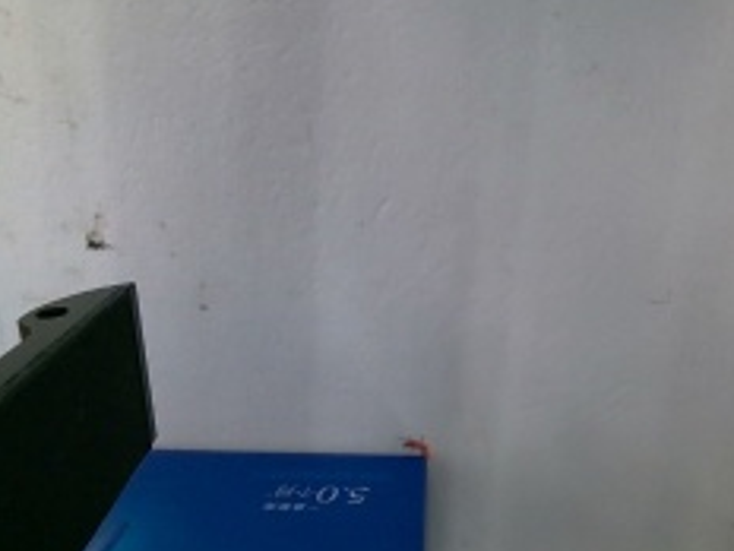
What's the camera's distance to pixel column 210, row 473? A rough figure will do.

~242 mm.

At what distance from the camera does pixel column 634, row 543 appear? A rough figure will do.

~255 mm.

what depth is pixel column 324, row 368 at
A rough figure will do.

~248 mm.

